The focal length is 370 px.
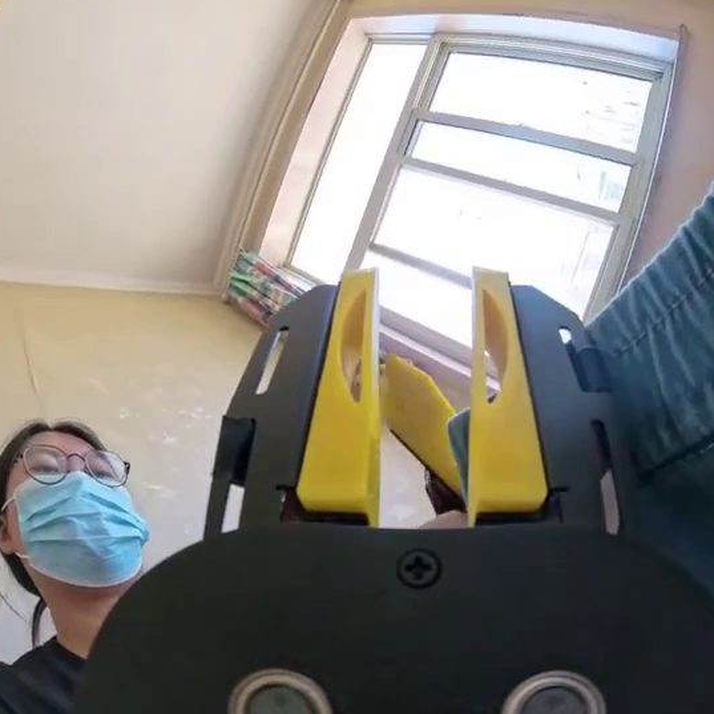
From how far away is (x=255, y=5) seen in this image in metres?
1.326

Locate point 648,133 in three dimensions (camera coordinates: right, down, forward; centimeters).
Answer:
(108.0, -79.4, 93.9)

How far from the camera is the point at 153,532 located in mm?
679

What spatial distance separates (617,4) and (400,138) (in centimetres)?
113.9

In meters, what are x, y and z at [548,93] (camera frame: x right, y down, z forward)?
(0.792, -1.087, 1.165)

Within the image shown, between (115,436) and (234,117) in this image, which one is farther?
(234,117)

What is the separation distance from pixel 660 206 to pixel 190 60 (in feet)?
6.772

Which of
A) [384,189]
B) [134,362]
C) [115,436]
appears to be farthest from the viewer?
[384,189]

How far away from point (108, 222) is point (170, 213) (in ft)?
1.082

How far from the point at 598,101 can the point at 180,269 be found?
2193 millimetres

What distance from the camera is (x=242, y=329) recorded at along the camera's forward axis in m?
1.777

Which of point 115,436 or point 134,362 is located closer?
point 115,436

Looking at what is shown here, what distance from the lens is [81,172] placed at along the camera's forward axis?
127.4cm

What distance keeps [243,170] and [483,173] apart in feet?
4.284

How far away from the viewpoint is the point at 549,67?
113.3 cm

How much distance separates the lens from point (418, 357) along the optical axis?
145.2 cm

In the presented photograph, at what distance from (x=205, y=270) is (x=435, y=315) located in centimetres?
133.3

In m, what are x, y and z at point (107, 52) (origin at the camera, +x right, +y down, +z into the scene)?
(-1.129, -1.183, 1.041)

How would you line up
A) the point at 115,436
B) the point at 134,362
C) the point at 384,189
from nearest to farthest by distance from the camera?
the point at 115,436, the point at 134,362, the point at 384,189

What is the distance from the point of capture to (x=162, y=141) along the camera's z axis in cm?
147.3

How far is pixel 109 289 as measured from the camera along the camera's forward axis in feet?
5.199

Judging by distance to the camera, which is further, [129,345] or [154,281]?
[154,281]

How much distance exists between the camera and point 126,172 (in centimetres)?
143.0
